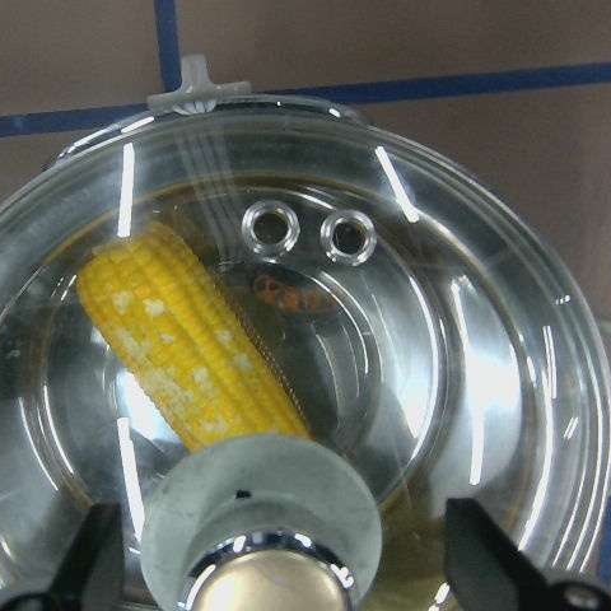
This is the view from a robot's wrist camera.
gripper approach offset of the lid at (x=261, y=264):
0.109 metres
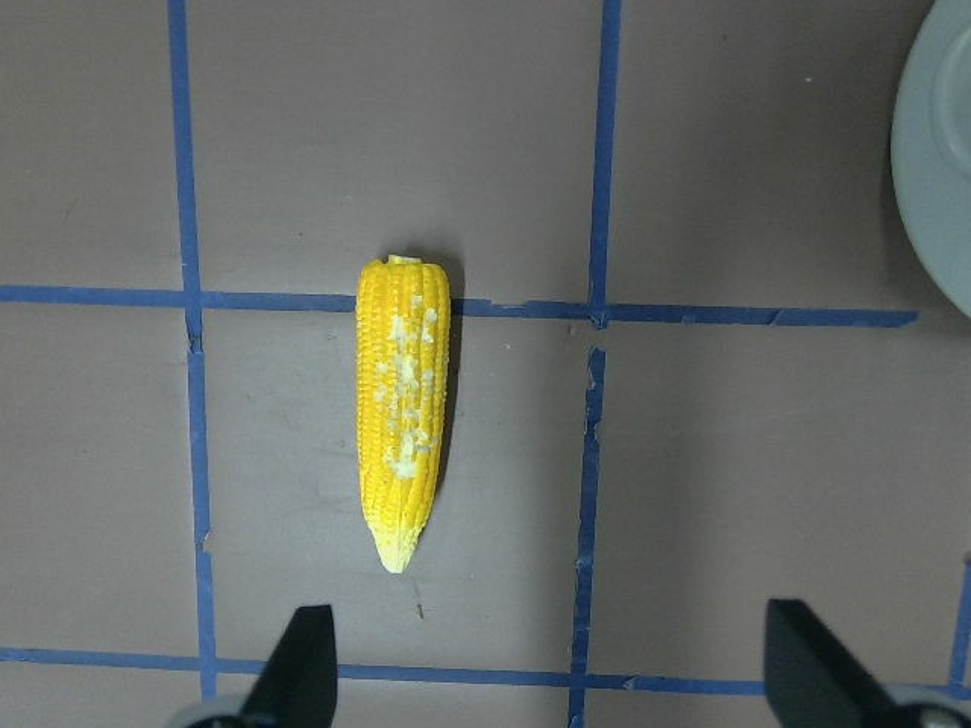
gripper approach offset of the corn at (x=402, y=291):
0.216 metres
